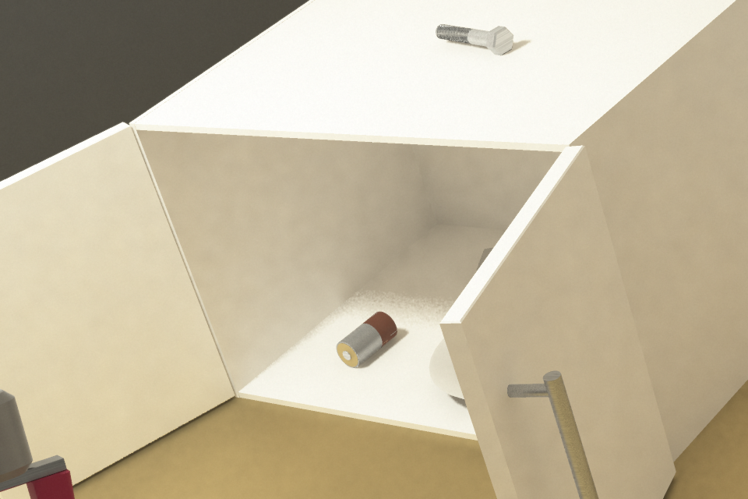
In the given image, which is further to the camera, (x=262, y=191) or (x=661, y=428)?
(x=262, y=191)

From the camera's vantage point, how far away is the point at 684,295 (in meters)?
1.39

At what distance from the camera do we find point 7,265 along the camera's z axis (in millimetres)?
1549

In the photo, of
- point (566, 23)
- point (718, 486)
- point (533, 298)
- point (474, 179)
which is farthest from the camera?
point (474, 179)

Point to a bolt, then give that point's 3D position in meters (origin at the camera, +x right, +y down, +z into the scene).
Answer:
(488, 39), at (0.085, -0.156, 1.456)

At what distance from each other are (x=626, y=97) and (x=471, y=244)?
48.8 cm

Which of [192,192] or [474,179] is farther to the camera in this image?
[474,179]

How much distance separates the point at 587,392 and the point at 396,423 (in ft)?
1.07

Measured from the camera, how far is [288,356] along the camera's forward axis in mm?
1707

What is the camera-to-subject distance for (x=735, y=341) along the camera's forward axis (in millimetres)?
1448

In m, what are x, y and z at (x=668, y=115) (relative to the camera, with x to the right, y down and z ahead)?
(0.204, -0.093, 1.361)

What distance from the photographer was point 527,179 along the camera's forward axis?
5.734 ft

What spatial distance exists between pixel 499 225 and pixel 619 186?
0.48 meters

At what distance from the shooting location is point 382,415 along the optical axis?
1.57 meters

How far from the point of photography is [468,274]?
1743 mm

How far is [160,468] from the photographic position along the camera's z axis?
63.52 inches

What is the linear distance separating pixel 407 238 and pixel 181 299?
0.907 ft

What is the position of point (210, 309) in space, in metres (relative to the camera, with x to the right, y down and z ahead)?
(-0.137, 0.050, 1.647)
